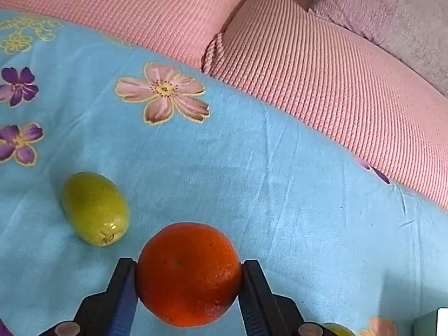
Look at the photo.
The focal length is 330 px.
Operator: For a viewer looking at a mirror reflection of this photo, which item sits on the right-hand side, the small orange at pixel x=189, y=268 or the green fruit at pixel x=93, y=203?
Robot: the green fruit
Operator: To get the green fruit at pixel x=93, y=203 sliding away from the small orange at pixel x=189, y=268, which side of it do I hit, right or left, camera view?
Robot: right
